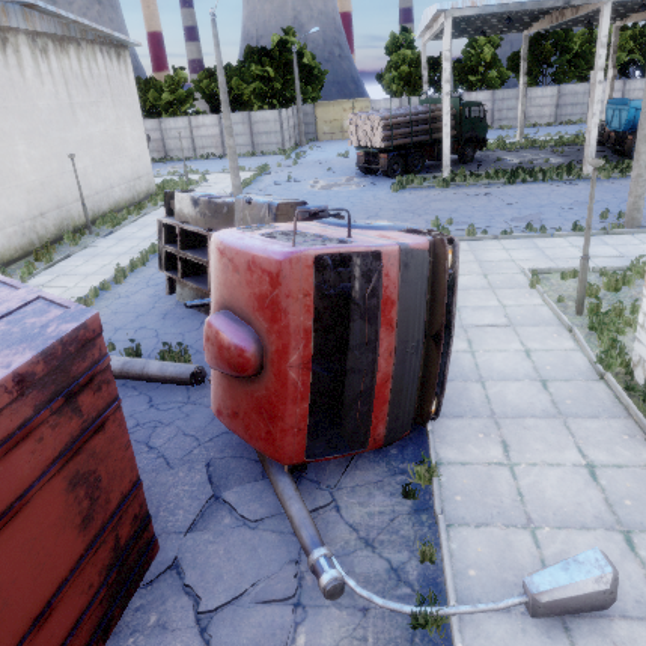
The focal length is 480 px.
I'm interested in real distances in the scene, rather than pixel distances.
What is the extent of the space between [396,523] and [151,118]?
4722 cm

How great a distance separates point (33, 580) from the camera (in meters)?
4.20

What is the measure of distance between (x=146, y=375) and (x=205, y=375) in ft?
3.54

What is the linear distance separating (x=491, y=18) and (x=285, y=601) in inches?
1248

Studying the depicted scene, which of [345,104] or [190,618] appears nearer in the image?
[190,618]

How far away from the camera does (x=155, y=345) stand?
35.3 ft

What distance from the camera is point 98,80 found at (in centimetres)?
2155

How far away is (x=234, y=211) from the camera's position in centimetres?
1034

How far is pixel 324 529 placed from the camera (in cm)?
618

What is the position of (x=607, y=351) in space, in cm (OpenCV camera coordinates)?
(487, 43, 833)

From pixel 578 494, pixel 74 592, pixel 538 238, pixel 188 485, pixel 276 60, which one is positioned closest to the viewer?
pixel 74 592

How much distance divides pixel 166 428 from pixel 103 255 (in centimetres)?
1139

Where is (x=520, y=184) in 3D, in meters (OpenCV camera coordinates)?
(9.52, -6.77, 22.47)

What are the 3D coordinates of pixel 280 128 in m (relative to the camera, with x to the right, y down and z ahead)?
(-3.71, -17.27, 40.64)

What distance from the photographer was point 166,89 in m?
41.9

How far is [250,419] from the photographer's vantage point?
6.56m

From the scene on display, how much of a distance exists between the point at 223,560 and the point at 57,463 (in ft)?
8.00

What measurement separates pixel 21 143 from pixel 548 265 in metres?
18.5

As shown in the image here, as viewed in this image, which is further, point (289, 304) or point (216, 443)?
point (216, 443)

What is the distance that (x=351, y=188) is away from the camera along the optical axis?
970 inches

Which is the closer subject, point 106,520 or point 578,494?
point 106,520

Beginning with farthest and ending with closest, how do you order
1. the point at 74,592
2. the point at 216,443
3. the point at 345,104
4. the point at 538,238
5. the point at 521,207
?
the point at 345,104
the point at 521,207
the point at 538,238
the point at 216,443
the point at 74,592

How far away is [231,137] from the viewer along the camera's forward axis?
23599mm
